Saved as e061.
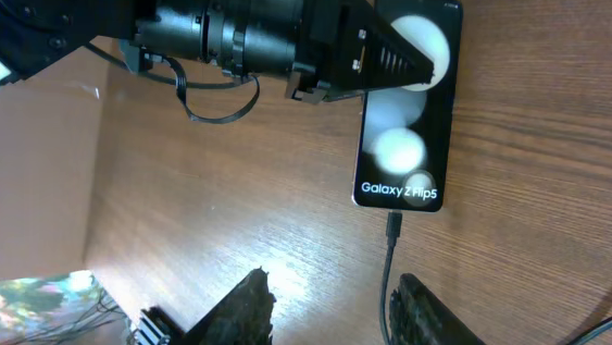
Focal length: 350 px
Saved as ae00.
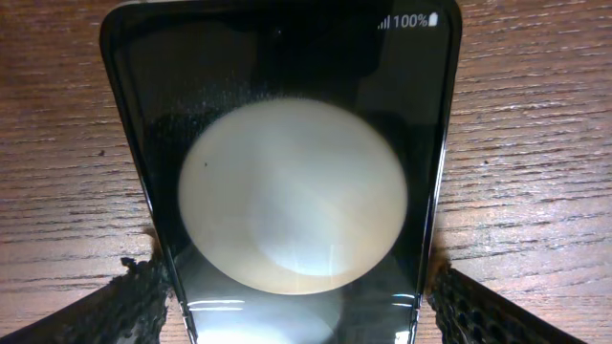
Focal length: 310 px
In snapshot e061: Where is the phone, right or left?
Right
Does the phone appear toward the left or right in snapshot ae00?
Left
